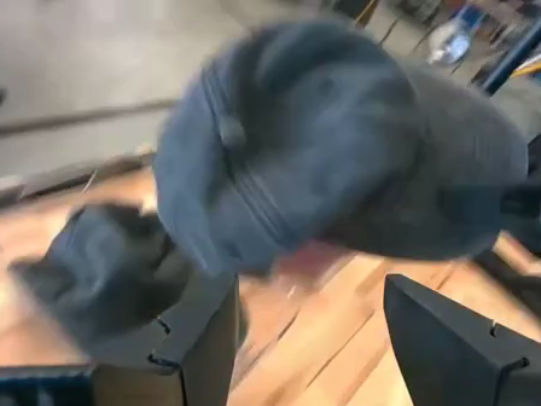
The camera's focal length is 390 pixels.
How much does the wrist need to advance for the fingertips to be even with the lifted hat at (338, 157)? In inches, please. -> About 4.0in.
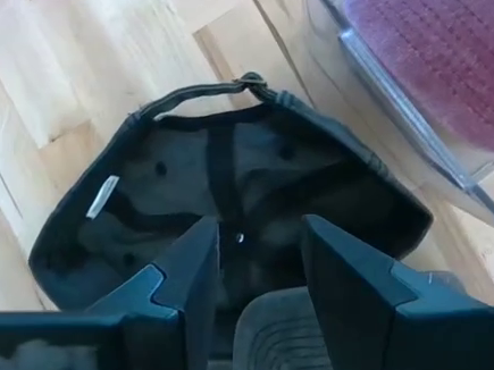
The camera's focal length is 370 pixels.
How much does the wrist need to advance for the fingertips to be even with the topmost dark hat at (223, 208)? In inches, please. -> About 4.6in.
